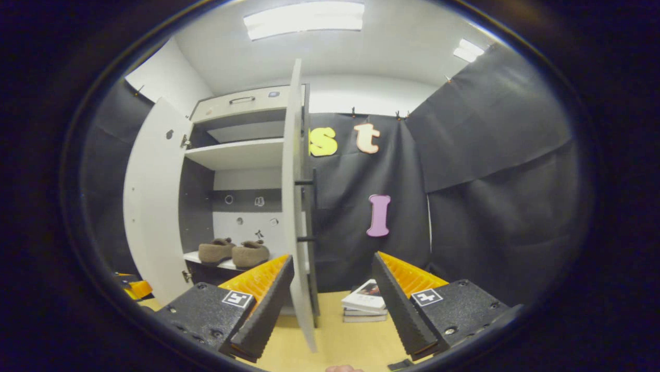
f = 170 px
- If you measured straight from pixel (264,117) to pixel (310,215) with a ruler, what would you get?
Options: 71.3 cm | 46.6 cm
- 46.6 cm
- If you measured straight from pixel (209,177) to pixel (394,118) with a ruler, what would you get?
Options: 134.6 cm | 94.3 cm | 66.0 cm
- 134.6 cm
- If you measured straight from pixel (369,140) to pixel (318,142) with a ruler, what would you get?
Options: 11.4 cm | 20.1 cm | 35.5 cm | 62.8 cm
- 35.5 cm
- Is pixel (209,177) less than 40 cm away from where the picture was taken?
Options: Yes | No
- No
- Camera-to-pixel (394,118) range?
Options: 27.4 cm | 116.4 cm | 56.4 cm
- 116.4 cm
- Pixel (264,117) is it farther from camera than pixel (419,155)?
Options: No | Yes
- No
